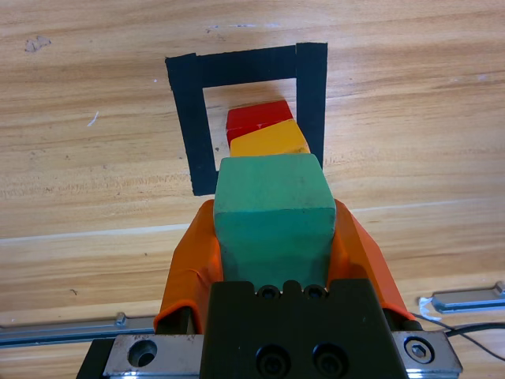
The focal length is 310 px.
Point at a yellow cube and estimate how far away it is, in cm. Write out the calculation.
Pixel: (282, 137)
Opposite edges: (232, 140), (303, 136)
Span in pixels = √((303 - 232)² + (140 - 136)²) = 71 px
Real span ≈ 3.9 cm
Distance from the camera = focal length · real span / span in pixels = 310 · 3.9 / 71 = 17.0 cm
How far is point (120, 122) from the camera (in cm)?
21.6
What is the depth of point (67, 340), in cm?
31.8
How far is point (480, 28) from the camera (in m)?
0.190
